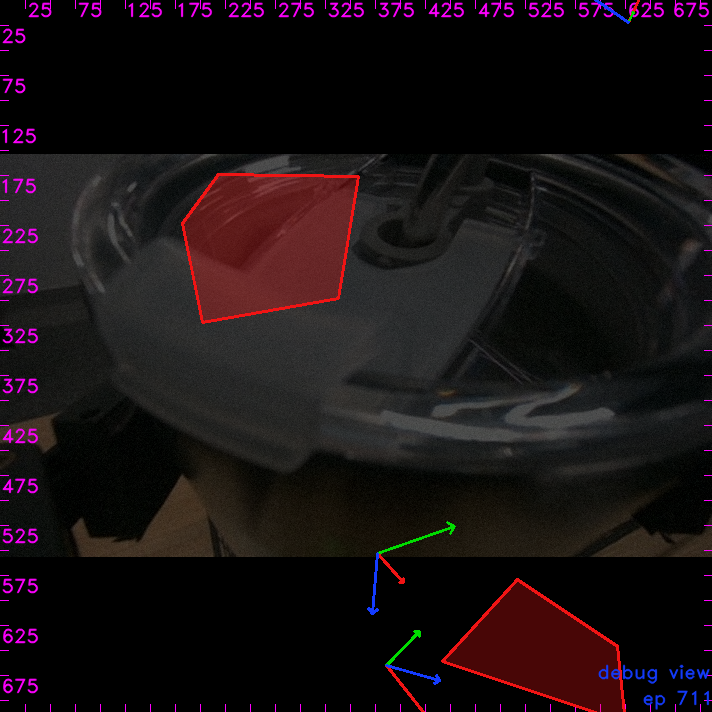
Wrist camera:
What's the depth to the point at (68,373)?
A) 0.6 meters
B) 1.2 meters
B
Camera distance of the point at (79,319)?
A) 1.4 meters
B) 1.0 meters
A
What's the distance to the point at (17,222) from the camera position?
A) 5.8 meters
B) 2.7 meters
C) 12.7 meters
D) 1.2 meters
D
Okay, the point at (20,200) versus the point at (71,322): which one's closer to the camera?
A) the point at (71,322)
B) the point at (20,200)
B
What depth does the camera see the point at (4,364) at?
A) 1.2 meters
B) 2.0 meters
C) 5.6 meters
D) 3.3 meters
A
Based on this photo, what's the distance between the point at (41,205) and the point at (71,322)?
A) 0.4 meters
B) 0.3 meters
A
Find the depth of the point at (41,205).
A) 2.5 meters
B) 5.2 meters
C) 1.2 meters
C
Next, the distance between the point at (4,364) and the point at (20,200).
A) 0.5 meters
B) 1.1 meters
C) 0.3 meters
A
